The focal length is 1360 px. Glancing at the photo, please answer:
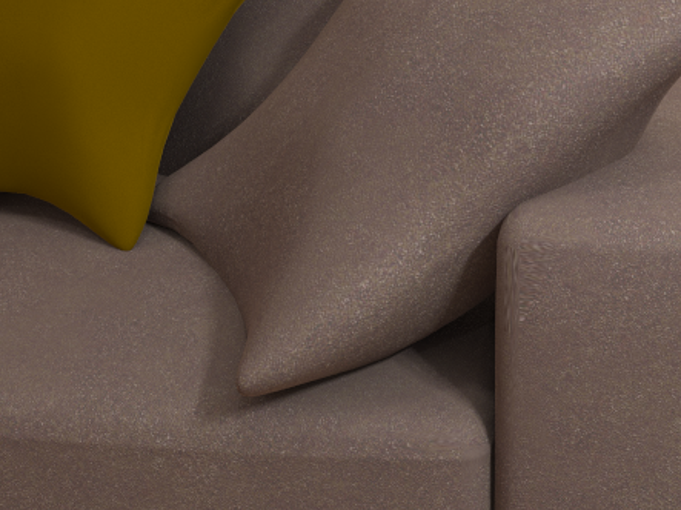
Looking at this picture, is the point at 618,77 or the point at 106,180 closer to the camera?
the point at 618,77

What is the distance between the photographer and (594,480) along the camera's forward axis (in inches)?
53.0

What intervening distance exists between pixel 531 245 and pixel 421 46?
0.28 m

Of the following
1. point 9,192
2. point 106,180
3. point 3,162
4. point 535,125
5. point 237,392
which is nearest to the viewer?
point 535,125

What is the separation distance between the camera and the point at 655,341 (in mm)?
1285

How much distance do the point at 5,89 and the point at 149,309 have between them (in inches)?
17.7

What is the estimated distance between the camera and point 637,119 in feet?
4.69

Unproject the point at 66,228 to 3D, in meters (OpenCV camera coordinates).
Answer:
(-0.38, -0.04, 1.89)

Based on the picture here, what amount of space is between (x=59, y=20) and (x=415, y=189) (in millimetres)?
689

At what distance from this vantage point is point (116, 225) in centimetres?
178

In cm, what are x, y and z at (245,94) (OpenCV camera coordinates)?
(-14, -23, 197)

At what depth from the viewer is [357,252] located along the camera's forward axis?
4.41 ft

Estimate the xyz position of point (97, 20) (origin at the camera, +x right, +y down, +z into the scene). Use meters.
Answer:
(-0.32, -0.31, 1.80)

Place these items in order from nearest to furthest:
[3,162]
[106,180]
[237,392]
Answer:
[237,392], [106,180], [3,162]

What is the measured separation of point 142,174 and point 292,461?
0.55 metres

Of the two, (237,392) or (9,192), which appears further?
(9,192)

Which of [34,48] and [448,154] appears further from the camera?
[34,48]

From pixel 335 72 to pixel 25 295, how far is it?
1.53 ft

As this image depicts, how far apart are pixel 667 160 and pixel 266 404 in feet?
1.65

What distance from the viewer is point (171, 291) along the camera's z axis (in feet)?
5.44

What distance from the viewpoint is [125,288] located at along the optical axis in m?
1.67

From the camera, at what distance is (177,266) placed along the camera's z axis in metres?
1.72

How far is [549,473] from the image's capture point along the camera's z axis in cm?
135
